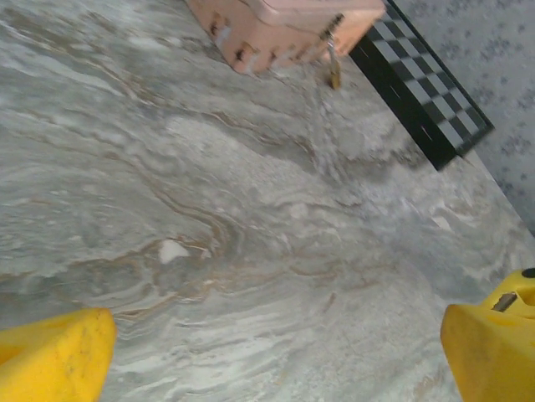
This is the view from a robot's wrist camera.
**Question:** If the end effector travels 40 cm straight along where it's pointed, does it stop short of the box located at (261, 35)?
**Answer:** nope

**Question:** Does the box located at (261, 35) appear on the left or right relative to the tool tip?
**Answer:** left

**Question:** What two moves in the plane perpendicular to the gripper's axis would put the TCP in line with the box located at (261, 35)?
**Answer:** 1.6 cm left / 8.1 cm up

